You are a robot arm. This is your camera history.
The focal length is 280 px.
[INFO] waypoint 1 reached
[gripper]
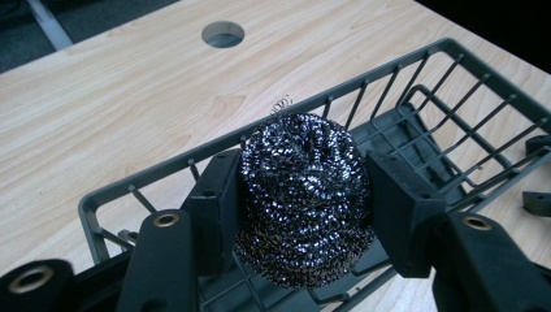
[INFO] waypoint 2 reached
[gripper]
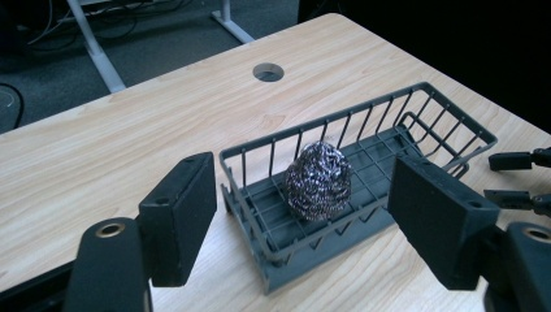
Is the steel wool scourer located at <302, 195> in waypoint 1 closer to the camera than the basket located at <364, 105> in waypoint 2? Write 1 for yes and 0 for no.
1
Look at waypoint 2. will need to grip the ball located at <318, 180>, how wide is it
around 60 mm
